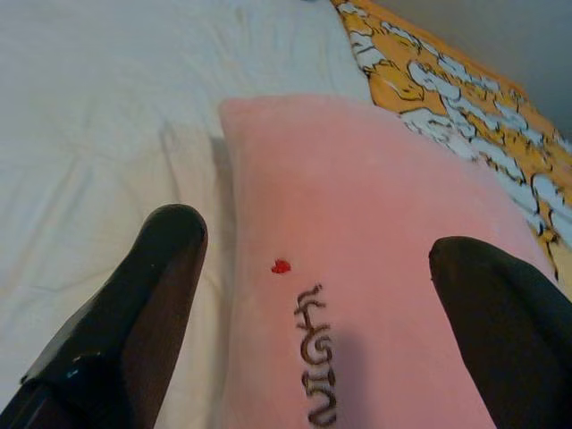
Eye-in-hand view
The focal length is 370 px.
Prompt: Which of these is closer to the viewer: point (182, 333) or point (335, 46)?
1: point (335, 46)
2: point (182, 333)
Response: 2

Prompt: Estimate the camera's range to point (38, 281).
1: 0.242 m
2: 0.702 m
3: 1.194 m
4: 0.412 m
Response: 1

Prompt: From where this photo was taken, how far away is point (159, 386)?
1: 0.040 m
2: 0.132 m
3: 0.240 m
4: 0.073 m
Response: 4

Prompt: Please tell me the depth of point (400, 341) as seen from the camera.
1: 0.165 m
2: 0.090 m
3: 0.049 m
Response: 1

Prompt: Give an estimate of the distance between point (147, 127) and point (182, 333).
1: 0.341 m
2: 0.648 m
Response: 1

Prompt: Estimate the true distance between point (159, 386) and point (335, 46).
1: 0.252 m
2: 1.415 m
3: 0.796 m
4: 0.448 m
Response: 3

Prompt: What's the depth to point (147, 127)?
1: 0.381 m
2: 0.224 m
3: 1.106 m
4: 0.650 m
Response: 1

